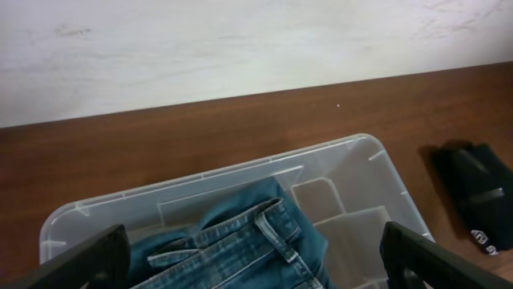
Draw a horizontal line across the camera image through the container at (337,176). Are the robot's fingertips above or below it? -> below
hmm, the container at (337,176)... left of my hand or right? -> right
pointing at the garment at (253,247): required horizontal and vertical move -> left 3mm / down 152mm
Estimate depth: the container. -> 432mm
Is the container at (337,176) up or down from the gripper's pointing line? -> down
